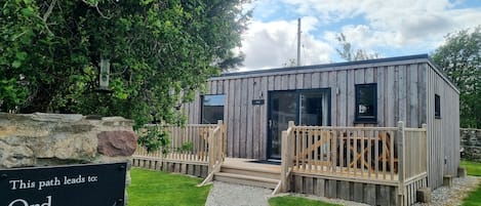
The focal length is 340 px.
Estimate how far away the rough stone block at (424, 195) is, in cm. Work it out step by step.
Opposite edges: (423, 187), (423, 202)
Actual span ≈ 28.6 cm
Apparent span = 202 - 187 = 15 px
Distance = focal length * actual span / apparent span = 340 * 28.6 / 15 = 648.3 cm
